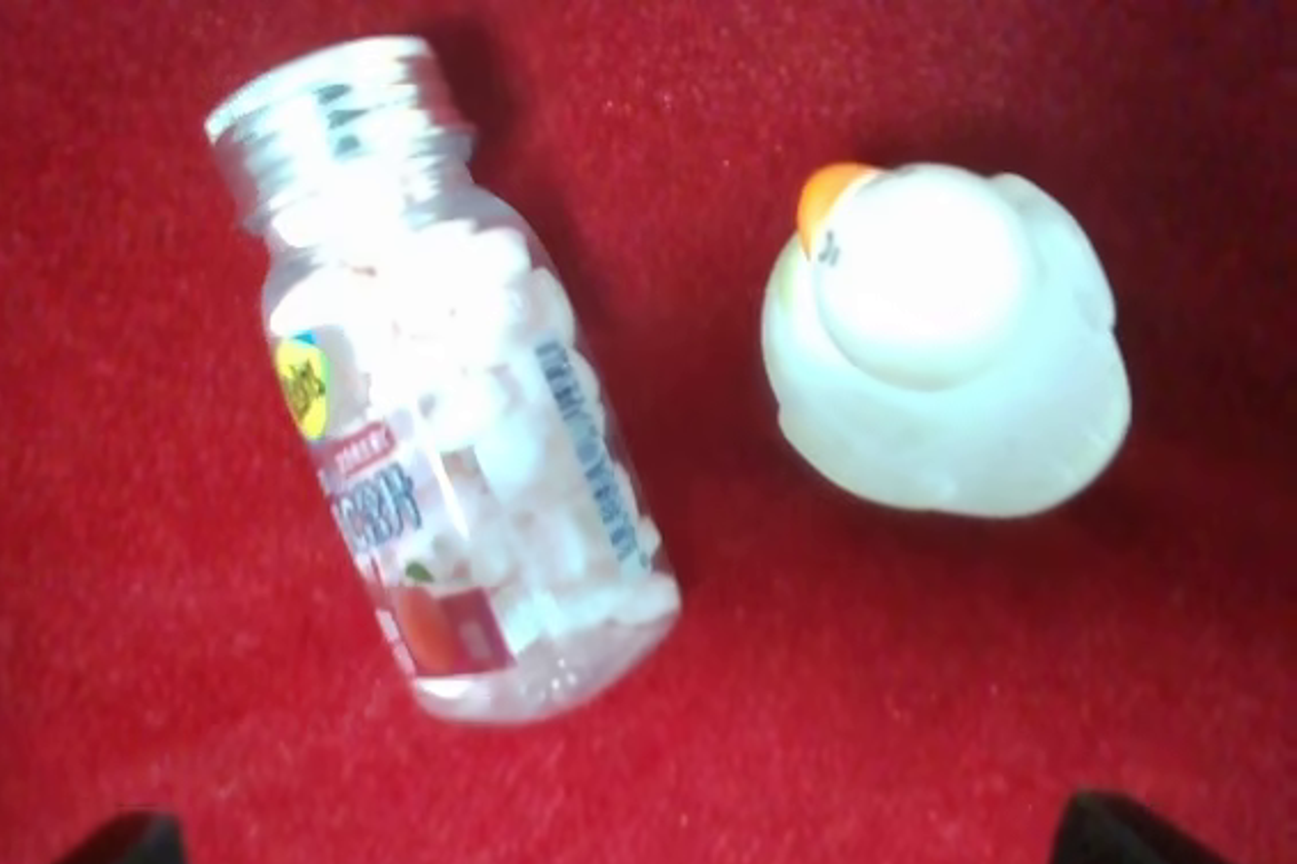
Looking at this photo, what's the depth of the white duck?
(A) 33.6 cm
(B) 16.6 cm
(B)
I'd like to know the width of the white duck.
(A) 1.4 cm
(B) 2.5 cm
(C) 8.2 cm
(D) 4.5 cm
(D)
